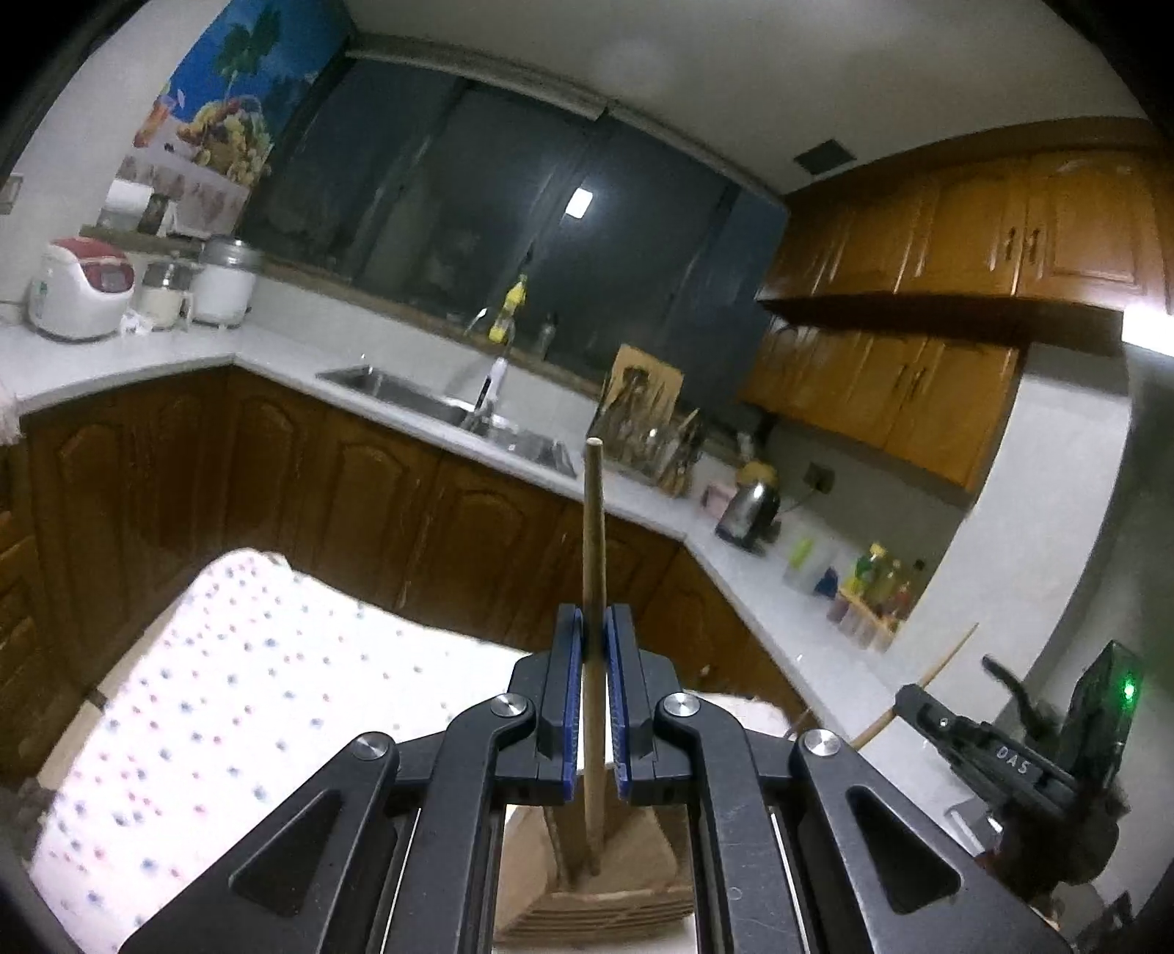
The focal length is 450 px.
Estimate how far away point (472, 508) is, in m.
1.165
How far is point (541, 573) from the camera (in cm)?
126.6
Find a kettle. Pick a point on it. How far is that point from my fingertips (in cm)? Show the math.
Where the fingertips would meet: pixel (593, 620), depth ≈ 13.1 cm
Kettle: pixel (752, 508), depth ≈ 136.7 cm
Forward = object depth - fingertip depth = 136.7 - 13.1 = 123.6 cm
Right of the fingertips ≈ 50.1 cm
Down from the fingertips ≈ -1.8 cm
Straight-line distance = sqrt(forward^2 + right^2 + down^2) = sqrt(123.6^2 + 50.1^2 + (-1.8)^2) = 133.4 cm
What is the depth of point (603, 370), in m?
1.773
